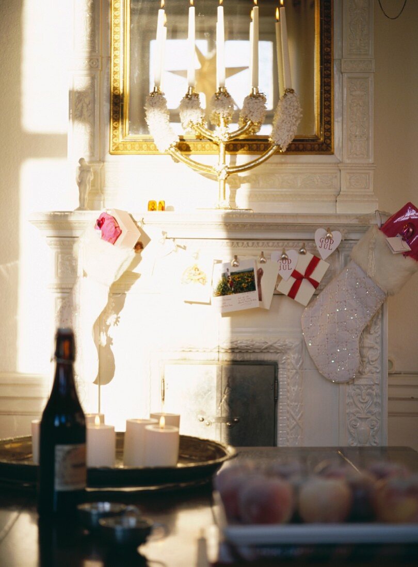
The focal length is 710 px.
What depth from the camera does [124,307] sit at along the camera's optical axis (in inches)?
109

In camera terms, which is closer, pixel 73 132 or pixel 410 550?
pixel 410 550

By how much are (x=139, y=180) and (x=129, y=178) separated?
0.14 feet

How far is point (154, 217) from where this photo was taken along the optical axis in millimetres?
2701

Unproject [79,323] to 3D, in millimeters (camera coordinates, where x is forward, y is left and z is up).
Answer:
(2744, 500, -157)

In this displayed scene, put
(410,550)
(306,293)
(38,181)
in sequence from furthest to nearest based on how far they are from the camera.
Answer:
(38,181) → (306,293) → (410,550)

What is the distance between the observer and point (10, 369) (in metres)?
3.22

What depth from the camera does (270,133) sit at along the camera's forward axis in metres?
2.88

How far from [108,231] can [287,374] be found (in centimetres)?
88

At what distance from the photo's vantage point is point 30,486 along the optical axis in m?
1.07

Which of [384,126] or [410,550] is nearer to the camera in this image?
[410,550]

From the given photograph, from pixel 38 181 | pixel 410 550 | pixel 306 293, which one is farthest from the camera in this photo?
pixel 38 181

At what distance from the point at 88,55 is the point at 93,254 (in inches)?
33.5

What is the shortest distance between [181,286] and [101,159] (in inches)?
25.4

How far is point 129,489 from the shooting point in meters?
1.03

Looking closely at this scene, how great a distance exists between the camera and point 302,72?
289cm

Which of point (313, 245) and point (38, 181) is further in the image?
point (38, 181)

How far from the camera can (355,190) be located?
2.87 meters

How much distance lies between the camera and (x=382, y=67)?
10.4ft

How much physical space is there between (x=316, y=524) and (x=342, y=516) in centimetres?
3

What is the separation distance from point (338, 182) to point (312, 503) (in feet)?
7.57

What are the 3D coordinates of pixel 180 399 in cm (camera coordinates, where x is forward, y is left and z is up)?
(275, 11, -45)

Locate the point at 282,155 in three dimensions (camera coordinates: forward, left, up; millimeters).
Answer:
(2906, -299, 523)
